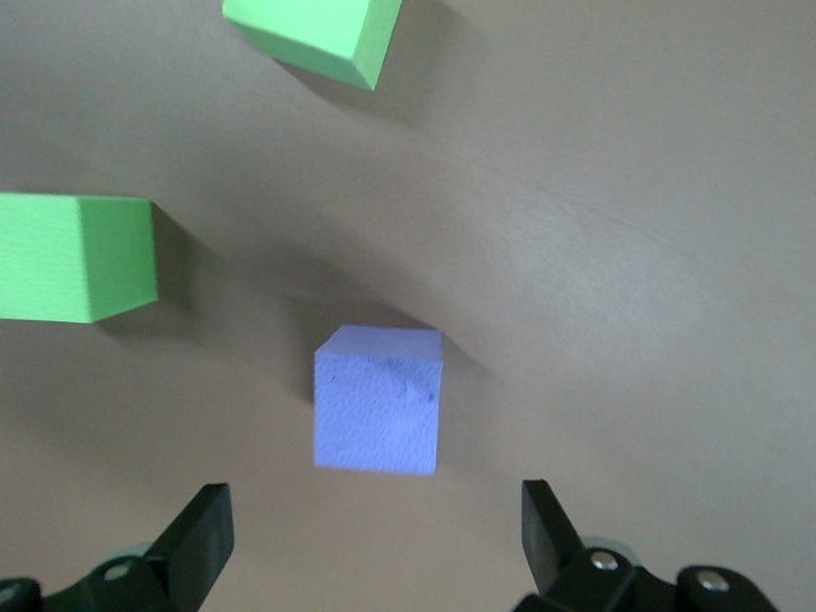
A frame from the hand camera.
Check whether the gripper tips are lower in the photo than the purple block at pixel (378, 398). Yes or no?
yes
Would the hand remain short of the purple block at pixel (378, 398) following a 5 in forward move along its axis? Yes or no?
no
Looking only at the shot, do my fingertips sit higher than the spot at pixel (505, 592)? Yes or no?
yes
